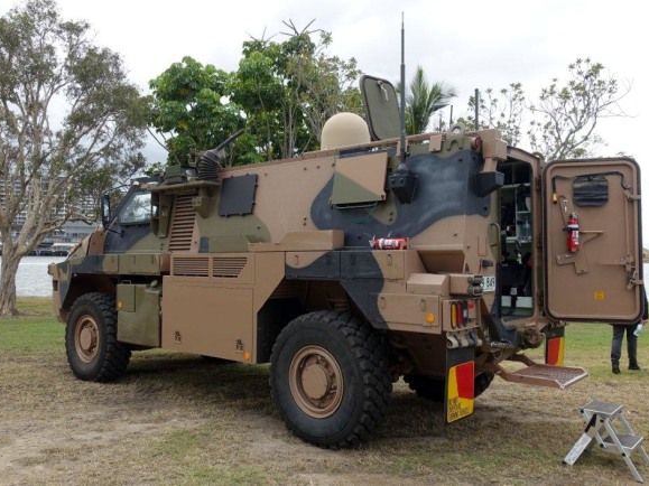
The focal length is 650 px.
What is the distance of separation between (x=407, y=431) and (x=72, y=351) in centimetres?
429

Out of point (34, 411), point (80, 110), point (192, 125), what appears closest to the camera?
point (34, 411)

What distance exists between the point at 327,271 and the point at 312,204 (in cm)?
92

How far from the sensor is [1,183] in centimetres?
1990

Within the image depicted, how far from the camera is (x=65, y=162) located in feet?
64.5

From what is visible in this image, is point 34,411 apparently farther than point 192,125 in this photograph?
No

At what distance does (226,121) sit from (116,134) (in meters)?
7.50

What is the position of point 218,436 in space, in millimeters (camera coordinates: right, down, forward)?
(-856, 1554, 5250)

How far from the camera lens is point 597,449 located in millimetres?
5022

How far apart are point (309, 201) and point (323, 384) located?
1709 mm

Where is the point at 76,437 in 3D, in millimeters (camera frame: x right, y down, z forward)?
(-1980, 1554, 5223)

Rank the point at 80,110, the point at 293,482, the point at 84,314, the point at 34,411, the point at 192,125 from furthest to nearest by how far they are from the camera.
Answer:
1. the point at 80,110
2. the point at 192,125
3. the point at 84,314
4. the point at 34,411
5. the point at 293,482

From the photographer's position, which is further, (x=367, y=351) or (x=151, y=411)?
(x=151, y=411)

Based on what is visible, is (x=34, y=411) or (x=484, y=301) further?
(x=34, y=411)

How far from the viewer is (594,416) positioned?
15.4 feet

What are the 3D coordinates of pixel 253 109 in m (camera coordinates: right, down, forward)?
(-1.62, -3.08, 15.00)

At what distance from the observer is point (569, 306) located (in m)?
5.62

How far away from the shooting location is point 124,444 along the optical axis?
5030 millimetres

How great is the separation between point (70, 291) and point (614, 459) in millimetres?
6384

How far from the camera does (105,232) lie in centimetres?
805

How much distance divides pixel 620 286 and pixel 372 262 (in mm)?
2225

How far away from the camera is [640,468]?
4565 mm

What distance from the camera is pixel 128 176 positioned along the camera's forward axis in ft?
69.2
